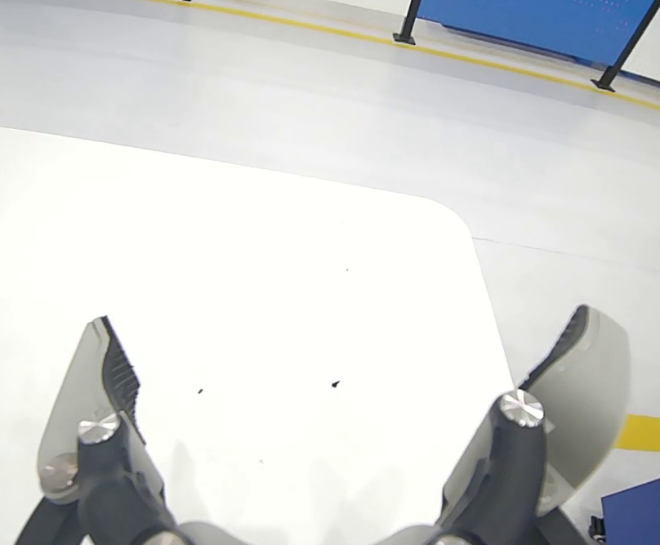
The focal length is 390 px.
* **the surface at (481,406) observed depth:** 11.2 in
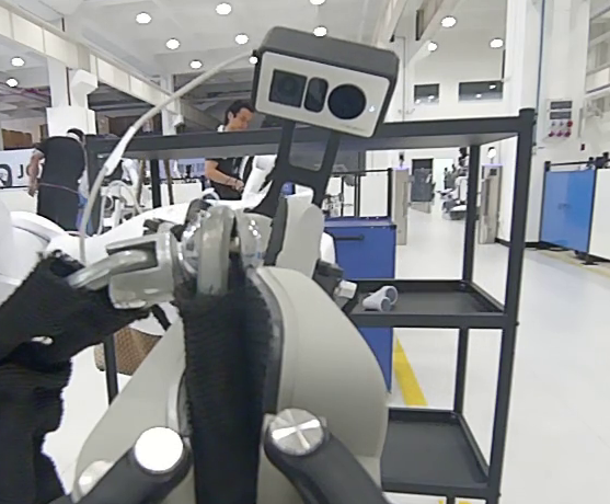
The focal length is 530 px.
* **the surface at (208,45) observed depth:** 282.1 in
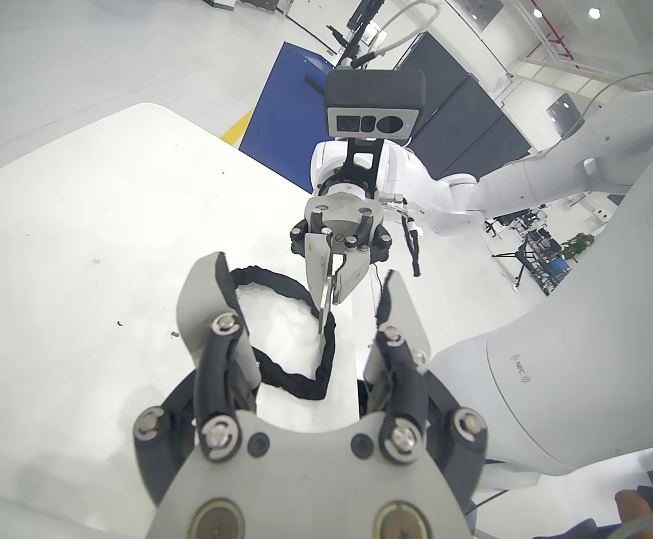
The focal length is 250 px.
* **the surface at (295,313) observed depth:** 16.5 in
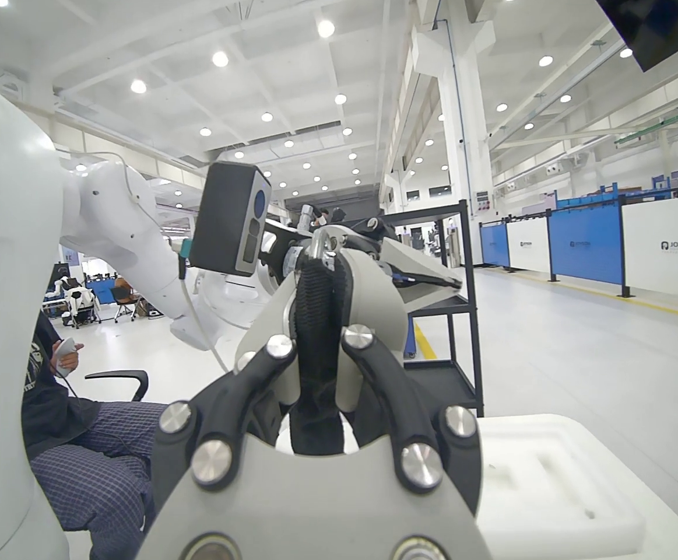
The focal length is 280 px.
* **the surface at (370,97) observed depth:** 220.1 in
